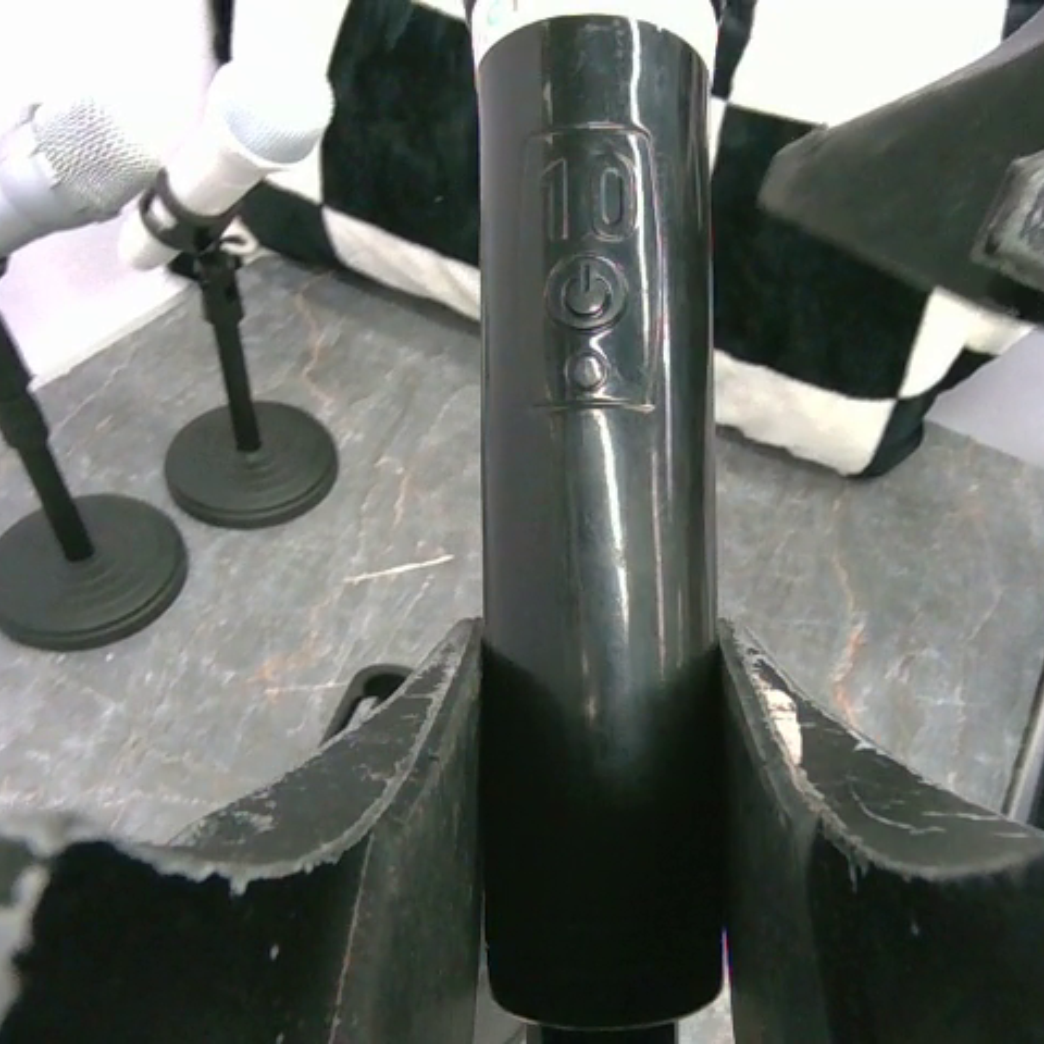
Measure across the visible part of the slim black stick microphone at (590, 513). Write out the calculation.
Actual size ~ 3.0 cm
Opposite edges: (484, 515), (712, 512)
Apparent size = sqrt((712 - 484)**2 + (515 - 512)**2) = 228 px
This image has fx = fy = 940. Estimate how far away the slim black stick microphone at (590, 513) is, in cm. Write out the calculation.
Depth = focal length * actual size / apparent size = 940 * 3.0 / 228 = 12.4 cm
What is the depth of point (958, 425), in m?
0.781
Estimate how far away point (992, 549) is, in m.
0.685
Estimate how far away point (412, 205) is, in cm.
66.3
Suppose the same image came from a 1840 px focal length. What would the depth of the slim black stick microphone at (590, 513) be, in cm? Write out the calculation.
Depth = focal length * actual size / apparent size = 1840 * 3.0 / 228 = 24.2 cm
